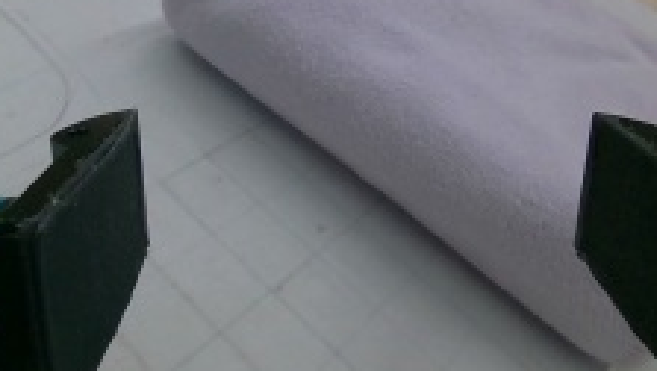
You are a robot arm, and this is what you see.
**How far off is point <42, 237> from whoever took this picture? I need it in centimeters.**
6.6 cm.

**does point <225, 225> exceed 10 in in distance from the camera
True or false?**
False.

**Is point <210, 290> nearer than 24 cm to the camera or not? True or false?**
True.

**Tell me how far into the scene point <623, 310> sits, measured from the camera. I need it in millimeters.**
94 mm.

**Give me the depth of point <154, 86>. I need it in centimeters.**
21.9 cm.

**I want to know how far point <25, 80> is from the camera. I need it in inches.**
8.0 in.

